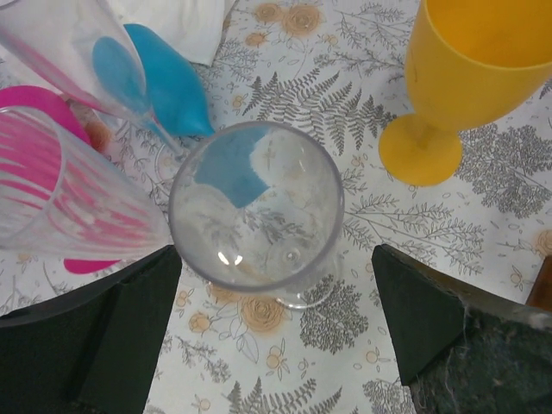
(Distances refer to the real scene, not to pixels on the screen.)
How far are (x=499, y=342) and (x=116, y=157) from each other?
37.1 cm

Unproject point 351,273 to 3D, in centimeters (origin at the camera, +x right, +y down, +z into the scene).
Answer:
(6.3, 5.4, 29.2)

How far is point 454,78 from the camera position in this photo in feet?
0.549

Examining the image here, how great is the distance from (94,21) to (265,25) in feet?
0.829

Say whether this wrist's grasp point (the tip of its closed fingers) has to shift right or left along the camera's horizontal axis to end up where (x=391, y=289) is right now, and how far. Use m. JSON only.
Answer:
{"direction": "right", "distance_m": 0.043}

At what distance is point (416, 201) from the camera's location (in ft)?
0.993

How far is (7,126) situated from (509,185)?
0.351 m

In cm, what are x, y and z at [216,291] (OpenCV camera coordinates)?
(-5.6, 7.2, 30.3)

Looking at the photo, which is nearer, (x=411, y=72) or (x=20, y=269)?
(x=411, y=72)

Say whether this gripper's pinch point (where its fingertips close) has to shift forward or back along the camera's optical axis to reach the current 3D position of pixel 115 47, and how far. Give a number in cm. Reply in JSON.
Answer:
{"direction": "forward", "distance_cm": 3.9}

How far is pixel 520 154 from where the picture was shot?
0.992 feet

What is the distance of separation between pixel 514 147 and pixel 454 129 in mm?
133

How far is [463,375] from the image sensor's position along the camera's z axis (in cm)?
7.8

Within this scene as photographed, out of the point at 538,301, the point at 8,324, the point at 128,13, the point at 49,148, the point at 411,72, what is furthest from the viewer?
the point at 128,13

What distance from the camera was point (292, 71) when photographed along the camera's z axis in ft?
1.175

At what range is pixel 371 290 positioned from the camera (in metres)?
0.287

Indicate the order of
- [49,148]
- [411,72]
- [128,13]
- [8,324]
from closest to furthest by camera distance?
1. [8,324]
2. [49,148]
3. [411,72]
4. [128,13]

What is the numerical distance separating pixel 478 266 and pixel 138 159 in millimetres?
337

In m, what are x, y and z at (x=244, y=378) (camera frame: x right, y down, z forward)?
(-0.029, 0.139, 0.280)

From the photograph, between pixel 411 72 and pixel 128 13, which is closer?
pixel 411 72

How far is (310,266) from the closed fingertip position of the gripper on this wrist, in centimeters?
5.4

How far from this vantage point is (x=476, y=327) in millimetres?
73

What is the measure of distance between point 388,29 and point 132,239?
1.105 feet

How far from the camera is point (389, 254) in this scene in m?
0.132

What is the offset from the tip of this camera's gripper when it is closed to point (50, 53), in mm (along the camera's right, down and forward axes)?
(-111, -95, 13)

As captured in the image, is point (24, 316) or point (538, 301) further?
point (538, 301)

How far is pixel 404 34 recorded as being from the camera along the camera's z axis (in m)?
0.353
